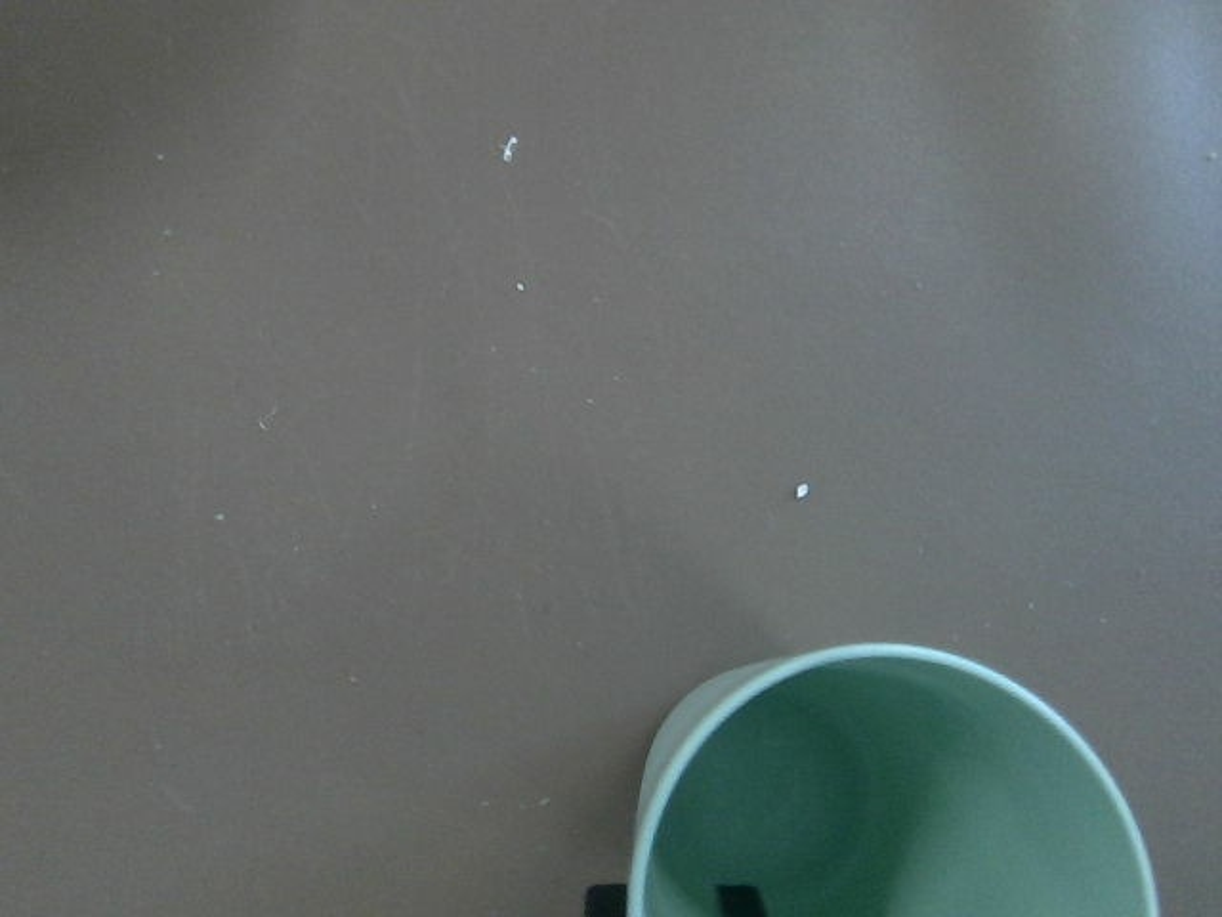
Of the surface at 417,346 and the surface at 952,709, the surface at 952,709 is higher.
